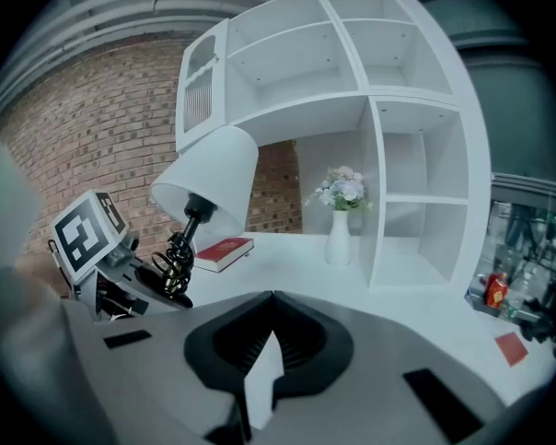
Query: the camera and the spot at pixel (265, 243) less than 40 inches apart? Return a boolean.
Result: true
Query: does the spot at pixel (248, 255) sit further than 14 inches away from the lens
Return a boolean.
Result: true
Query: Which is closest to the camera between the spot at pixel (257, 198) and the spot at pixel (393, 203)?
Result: the spot at pixel (393, 203)
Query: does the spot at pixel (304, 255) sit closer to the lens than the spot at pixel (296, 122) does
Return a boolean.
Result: false
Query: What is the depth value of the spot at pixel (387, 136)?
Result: 18.1 inches
